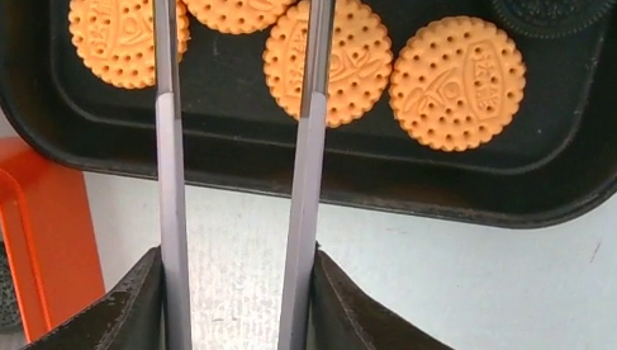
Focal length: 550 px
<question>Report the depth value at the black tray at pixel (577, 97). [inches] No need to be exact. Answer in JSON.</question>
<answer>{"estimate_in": 9}</answer>
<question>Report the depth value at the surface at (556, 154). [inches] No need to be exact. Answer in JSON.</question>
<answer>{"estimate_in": 9}</answer>
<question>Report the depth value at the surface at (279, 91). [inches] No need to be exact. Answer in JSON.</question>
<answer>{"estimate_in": 8}</answer>
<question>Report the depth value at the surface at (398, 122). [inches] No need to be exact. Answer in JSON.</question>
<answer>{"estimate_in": 9}</answer>
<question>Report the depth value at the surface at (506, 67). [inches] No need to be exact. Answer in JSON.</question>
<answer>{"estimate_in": 8}</answer>
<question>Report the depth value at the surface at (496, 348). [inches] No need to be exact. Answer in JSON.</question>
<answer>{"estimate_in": 10}</answer>
